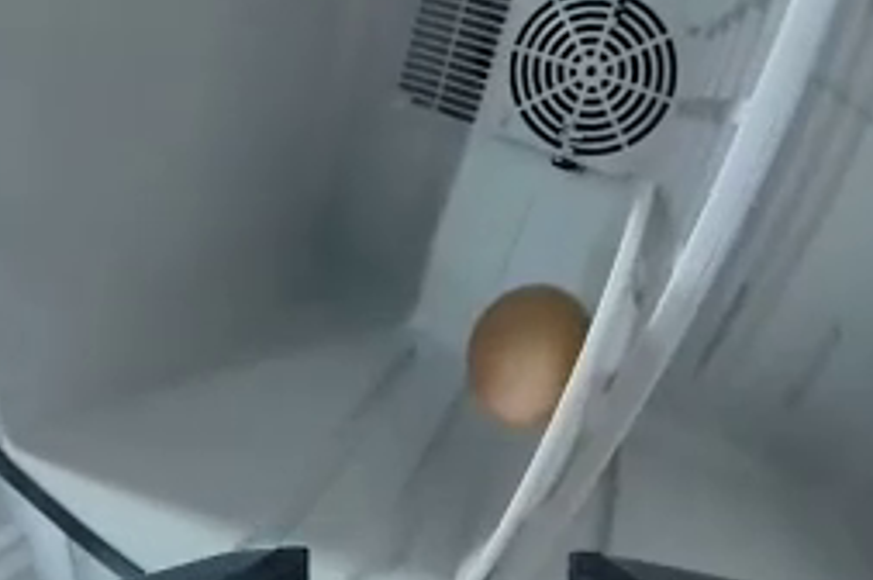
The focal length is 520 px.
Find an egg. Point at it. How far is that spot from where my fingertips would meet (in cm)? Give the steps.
Where the fingertips would meet: pixel (392, 550), depth ≈ 10.7 cm
Egg: pixel (526, 353), depth ≈ 15.6 cm
Forward = object depth − fingertip depth = 15.6 − 10.7 = 4.9 cm
Right of the fingertips ≈ 3.8 cm
Down from the fingertips ≈ -3.8 cm
Total distance = √(forward² + right² + down²) = √(4.9² + 3.8² + (-3.8)²) = 7.3 cm
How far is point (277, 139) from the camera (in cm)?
25.4
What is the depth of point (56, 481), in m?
0.166
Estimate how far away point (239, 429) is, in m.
0.215
